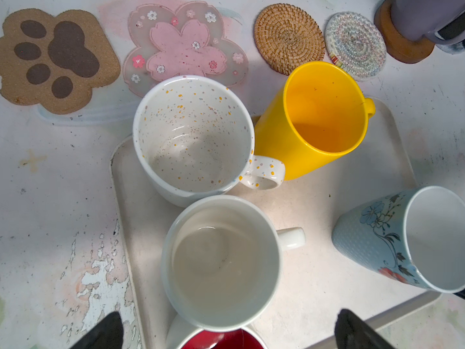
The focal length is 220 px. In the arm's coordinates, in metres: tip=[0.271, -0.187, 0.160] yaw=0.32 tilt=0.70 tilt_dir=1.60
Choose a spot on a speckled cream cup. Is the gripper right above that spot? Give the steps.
Speckled cream cup: at (194, 134)
Going straight down, the gripper lands at: (199, 265)
Gap right in the image ≈ -0.010 m
Gap up in the image ≈ 0.136 m
Image right, in the arm's axes = (cos(yaw), sin(yaw)) = (cos(0.32), sin(0.32)) = (0.949, 0.315)
Image up, in the arm's axes = (-sin(yaw), cos(yaw)) = (-0.315, 0.949)
Move = gap right * image right + gap up * image up = -0.010 * (0.949, 0.315) + 0.136 * (-0.315, 0.949) = (-0.052, 0.126) m
New position = tip + move = (0.271, -0.187) + (-0.052, 0.126) = (0.219, -0.061) m
Distance to move = sqrt((-0.052)^2 + 0.126^2) = 0.136 m
Lined up (within 0.02 m)? 0.136 >= 0.02, so no
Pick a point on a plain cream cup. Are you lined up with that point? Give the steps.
Plain cream cup: at (222, 261)
Going straight down, the gripper lands at: (199, 265)
Gap right in the image ≈ 0.024 m
Gap up in the image ≈ 0.004 m
Image right, in the arm's axes = (cos(yaw), sin(yaw)) = (cos(0.32), sin(0.32)) = (0.949, 0.315)
Image up, in the arm's axes = (-sin(yaw), cos(yaw)) = (-0.315, 0.949)
Move = gap right * image right + gap up * image up = 0.024 * (0.949, 0.315) + 0.004 * (-0.315, 0.949) = (0.022, 0.011) m
New position = tip + move = (0.271, -0.187) + (0.022, 0.011) = (0.293, -0.176) m
Distance to move = sqrt(0.022^2 + 0.011^2) = 0.025 m
Lined up (within 0.02 m)? 0.025 >= 0.02, so no
